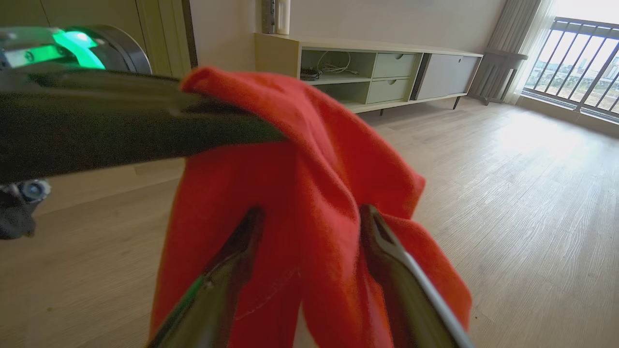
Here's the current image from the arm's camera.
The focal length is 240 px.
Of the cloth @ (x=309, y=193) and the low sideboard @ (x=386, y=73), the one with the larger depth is the low sideboard.
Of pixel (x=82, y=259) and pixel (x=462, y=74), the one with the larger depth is pixel (x=462, y=74).
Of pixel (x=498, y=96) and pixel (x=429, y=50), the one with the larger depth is pixel (x=498, y=96).
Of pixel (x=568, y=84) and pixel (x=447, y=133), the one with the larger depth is pixel (x=568, y=84).
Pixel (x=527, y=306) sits 0.64 metres from the camera.
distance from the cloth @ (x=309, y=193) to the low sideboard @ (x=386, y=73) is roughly 1.60 metres
